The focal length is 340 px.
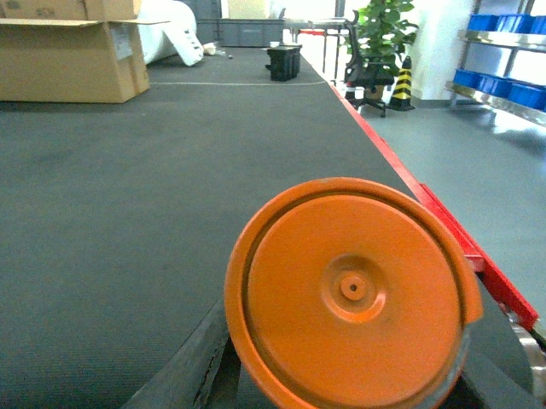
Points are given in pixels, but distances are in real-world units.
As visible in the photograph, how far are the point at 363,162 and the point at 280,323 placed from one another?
726 millimetres

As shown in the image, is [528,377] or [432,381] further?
[528,377]

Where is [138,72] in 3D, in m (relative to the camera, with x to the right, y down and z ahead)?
(-0.518, -0.518, 1.260)

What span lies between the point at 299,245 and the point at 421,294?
0.025 metres

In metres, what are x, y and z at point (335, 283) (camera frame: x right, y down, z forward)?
(0.011, 0.014, 0.067)

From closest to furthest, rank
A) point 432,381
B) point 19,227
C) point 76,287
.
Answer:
point 432,381 < point 76,287 < point 19,227

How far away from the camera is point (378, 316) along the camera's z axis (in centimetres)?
6.6

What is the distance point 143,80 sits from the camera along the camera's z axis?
130.2cm

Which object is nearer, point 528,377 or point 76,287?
point 528,377

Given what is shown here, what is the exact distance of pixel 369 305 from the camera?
0.217ft

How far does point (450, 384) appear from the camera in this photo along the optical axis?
0.062 m

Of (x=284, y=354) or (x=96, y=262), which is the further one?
(x=96, y=262)

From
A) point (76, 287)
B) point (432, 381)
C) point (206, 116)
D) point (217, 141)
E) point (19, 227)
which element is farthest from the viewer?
point (206, 116)

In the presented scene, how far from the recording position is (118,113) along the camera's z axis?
3.449 feet

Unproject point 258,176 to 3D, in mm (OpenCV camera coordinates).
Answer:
(-42, -69, 677)

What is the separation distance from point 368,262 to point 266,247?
0.78 inches

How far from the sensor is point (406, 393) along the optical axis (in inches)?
2.44

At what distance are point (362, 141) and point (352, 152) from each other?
0.079 m

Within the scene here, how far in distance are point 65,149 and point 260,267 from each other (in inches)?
34.90

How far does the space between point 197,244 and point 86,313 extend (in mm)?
156

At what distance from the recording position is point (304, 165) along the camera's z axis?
0.731 m

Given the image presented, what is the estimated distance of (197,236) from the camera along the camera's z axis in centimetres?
49.2

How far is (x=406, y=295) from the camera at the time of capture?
6.6 centimetres
